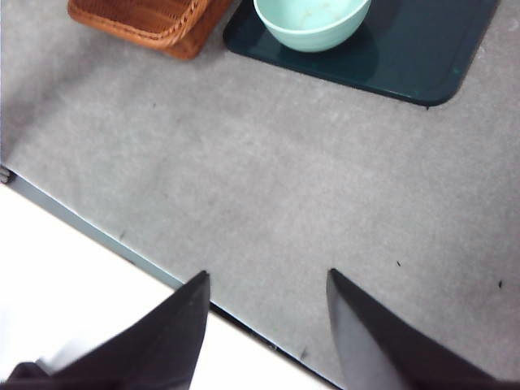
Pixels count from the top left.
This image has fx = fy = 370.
Query: For the wicker basket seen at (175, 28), what's the left/right correction for the gripper?
Result: Left 3.7 inches.
Query: In the wrist cam view, is the bowl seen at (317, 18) up or down from where the gripper points, and by how much?
Result: Up 4.2 inches.
Query: How far do I need to slide sideways to line up with the bowl?
Result: Right 2.2 inches.
Query: What's the approach distance from the fingertips to the bowl?
Result: Approx. 13.6 inches.
Query: how far ahead of the gripper tips is the wicker basket along its axis
Result: Approx. 12.3 inches.
